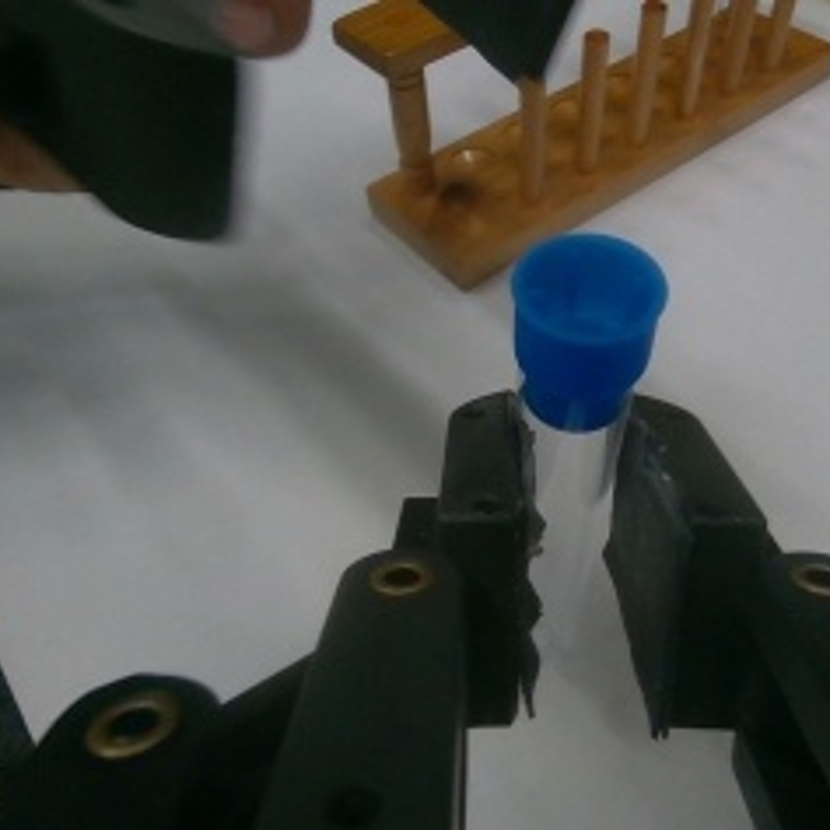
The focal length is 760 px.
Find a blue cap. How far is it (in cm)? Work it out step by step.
Position in the image: (590, 281)
Edges: (516, 332), (653, 332)
Span in the image = 653 − 516 = 137 px
Actual span ≈ 1.2 cm
Depth = focal length × actual span ÷ span in the image = 760 × 1.2 ÷ 137 = 6.7 cm
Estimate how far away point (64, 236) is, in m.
0.335
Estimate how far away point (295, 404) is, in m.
0.270
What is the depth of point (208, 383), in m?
0.278
